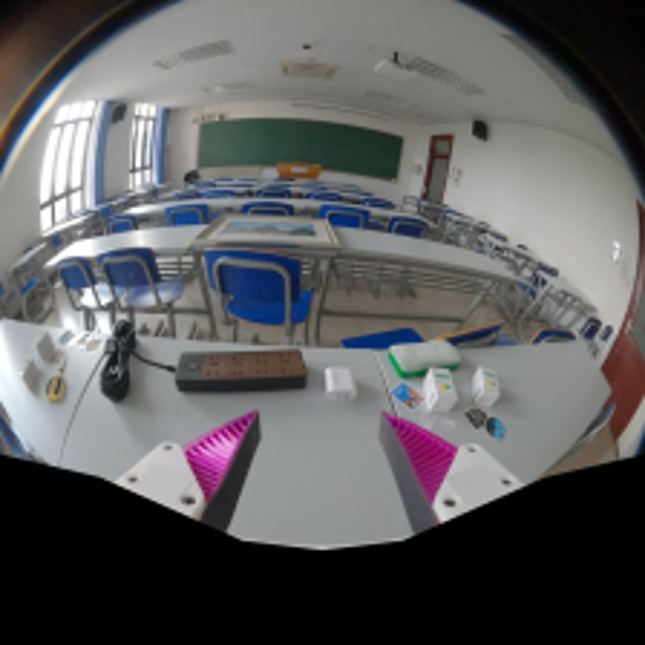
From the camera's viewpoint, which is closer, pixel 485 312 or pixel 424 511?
pixel 424 511

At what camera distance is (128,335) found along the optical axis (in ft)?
1.321

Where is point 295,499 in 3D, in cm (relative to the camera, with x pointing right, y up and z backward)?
(-3.6, -22.8, -26.2)

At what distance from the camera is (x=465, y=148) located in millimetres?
3750

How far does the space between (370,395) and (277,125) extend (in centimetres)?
691.6

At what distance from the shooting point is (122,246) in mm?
911

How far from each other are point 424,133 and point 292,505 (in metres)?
7.850

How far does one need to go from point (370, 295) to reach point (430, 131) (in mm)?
6017

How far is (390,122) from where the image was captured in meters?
5.103

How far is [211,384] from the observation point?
37.1 centimetres

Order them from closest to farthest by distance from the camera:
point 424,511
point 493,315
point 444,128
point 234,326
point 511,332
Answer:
1. point 424,511
2. point 234,326
3. point 511,332
4. point 493,315
5. point 444,128

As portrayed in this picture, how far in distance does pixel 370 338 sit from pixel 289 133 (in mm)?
6377

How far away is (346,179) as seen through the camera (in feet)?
19.971

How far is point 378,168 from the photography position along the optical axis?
19.464 feet

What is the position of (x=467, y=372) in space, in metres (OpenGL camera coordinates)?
(0.328, -0.116, -0.495)

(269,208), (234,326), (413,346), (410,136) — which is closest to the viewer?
(413,346)

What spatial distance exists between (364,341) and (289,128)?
644.6 centimetres

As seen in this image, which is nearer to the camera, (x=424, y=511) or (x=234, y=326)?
(x=424, y=511)

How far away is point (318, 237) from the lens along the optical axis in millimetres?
1081

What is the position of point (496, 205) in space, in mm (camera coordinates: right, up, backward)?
(3101, 2066, -3315)

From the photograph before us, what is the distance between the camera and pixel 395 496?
272mm

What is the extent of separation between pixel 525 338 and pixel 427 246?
71.48 inches

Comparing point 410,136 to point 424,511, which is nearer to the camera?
point 424,511
